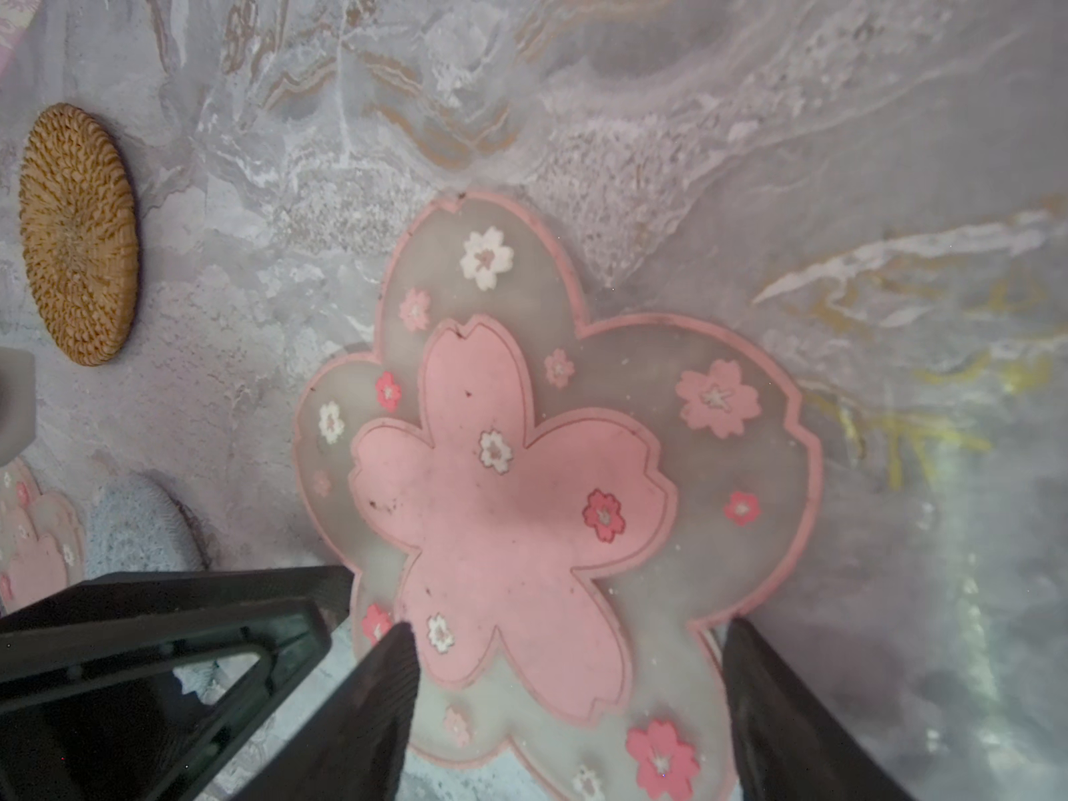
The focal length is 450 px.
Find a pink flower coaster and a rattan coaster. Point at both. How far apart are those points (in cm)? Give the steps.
Pink flower coaster: at (564, 488), depth ≈ 10.9 cm
Rattan coaster: at (75, 187), depth ≈ 19.8 cm
Gap across the image ≈ 24.1 cm
Depth gap = 19.8 - 10.9 = 8.9 cm
Total distance = √(gap across the image² + depth gap²) = √(24.1² + 8.9²) = 25.7 cm
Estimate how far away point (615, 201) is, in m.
0.098
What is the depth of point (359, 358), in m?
0.138
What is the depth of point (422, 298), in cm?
12.4
